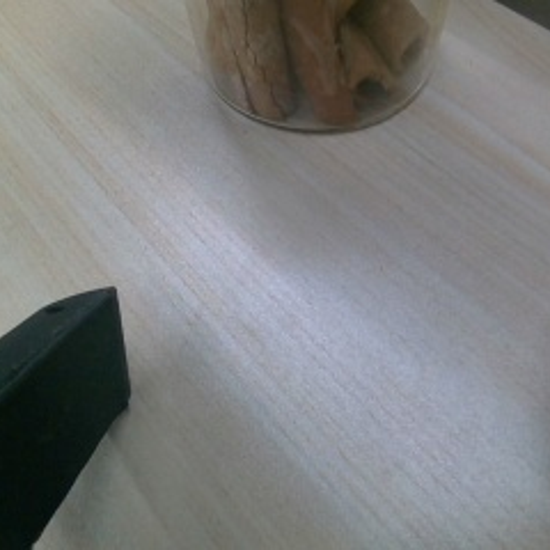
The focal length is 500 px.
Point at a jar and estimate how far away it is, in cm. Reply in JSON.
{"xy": [317, 63], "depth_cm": 11.0}
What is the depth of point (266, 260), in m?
0.11
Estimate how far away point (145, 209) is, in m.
0.12
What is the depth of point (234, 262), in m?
0.11
